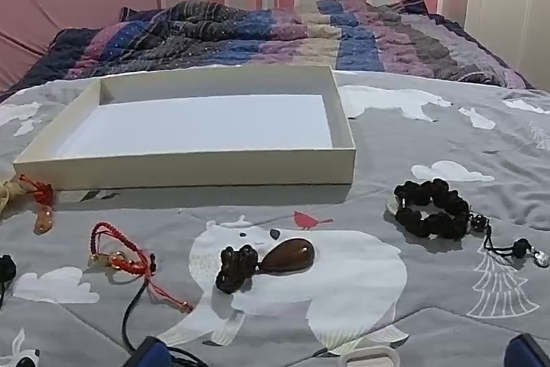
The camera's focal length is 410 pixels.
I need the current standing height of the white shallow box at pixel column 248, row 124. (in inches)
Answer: ~1.4 in.
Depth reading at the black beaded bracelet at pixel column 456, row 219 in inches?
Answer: ~11.8 in.
